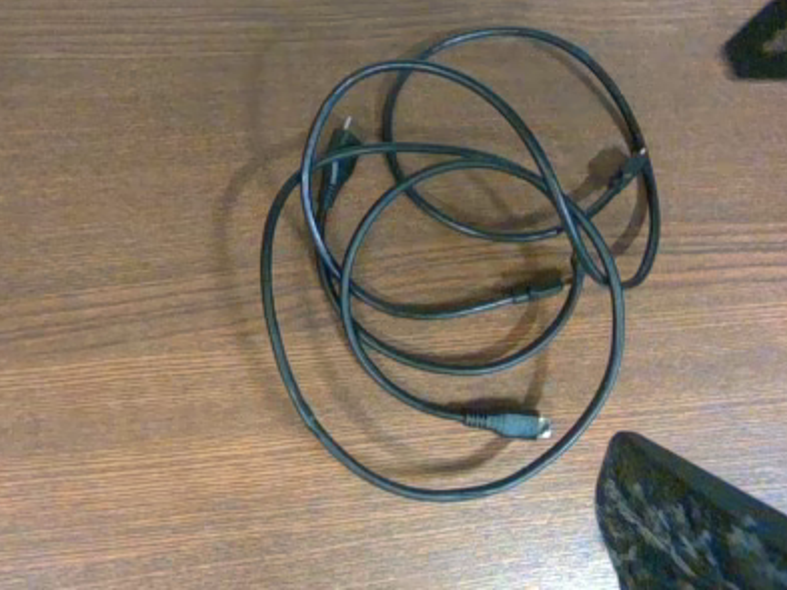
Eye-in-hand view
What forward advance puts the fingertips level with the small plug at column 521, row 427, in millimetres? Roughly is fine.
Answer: Approximately 189 millimetres.
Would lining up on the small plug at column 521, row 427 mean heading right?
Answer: yes
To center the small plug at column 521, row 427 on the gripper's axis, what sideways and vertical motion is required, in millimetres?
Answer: 115 millimetres right and 169 millimetres down.
